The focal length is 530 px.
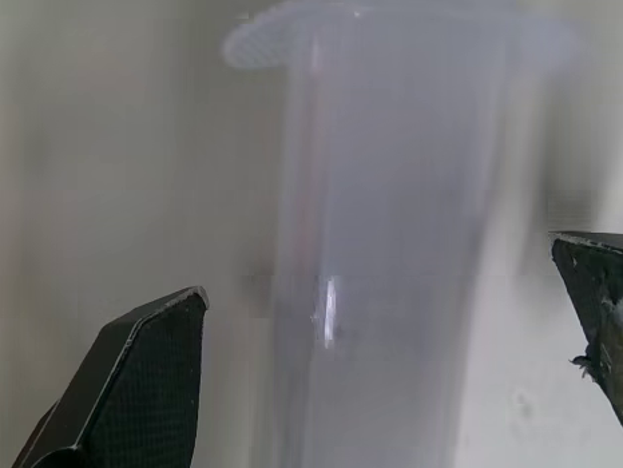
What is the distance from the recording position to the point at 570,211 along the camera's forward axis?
105 mm

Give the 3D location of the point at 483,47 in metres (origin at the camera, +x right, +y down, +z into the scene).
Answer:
(0.027, -0.030, 0.084)

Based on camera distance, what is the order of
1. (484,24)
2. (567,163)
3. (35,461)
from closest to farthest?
(35,461) < (484,24) < (567,163)

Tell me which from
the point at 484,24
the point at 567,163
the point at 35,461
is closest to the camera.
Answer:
the point at 35,461

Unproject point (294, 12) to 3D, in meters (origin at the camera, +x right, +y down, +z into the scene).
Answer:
(-0.003, -0.035, 0.084)

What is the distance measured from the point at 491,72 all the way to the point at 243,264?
0.05 meters

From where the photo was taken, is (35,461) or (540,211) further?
(540,211)

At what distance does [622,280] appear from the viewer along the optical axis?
0.244 feet

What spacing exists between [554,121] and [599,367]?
4.9 centimetres

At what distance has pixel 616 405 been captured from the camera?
78mm

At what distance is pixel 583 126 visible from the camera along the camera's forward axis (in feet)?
0.34

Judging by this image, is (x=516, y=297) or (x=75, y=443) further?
(x=516, y=297)

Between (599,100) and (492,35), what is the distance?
35 millimetres

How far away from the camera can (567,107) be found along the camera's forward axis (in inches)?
4.09

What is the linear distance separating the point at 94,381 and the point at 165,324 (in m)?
0.02

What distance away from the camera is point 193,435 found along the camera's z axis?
0.283ft

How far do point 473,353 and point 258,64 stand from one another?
66 mm

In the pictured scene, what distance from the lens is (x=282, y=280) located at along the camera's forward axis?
3.79 inches

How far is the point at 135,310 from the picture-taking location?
8.4cm

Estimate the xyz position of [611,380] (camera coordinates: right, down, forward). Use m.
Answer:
(0.046, 0.023, 0.078)

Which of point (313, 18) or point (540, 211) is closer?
point (313, 18)

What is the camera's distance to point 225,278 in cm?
10.7
